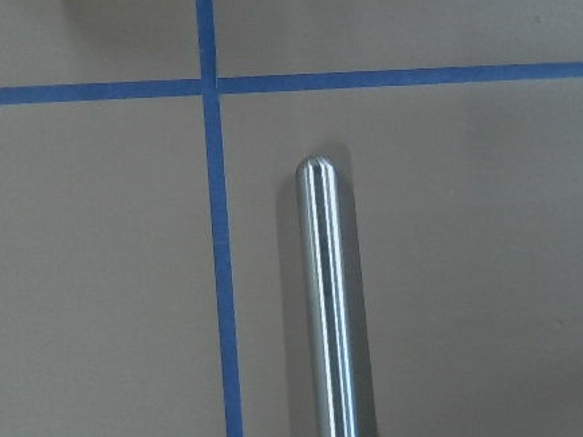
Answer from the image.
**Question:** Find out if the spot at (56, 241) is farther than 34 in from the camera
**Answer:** no

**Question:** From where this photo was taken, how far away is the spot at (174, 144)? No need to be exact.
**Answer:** 15 in

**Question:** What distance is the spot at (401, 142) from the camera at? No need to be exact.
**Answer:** 15 in

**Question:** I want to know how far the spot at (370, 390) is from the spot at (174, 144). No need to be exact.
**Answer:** 7 in

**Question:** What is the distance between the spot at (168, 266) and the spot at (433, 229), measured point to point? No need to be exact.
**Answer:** 6 in

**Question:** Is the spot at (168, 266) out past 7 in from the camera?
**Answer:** yes

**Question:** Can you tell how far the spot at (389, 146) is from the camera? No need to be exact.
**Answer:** 15 in

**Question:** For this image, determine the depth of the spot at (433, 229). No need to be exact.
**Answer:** 15 in

